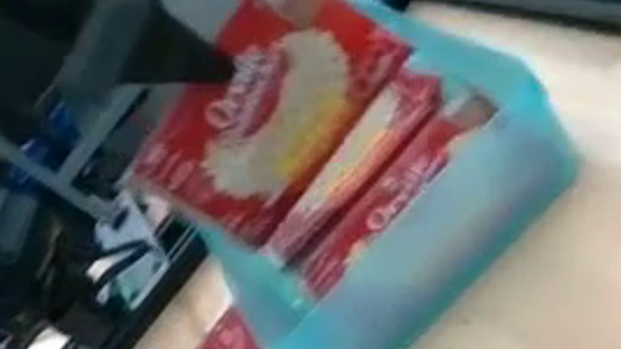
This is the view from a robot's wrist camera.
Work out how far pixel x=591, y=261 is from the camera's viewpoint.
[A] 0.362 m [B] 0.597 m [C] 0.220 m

A

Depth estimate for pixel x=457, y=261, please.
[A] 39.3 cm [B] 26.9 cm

A

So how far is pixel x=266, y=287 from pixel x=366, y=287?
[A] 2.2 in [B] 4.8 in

B

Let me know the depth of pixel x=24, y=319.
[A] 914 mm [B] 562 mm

B

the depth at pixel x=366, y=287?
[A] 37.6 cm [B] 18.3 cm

A

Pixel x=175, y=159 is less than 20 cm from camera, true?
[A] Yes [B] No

B

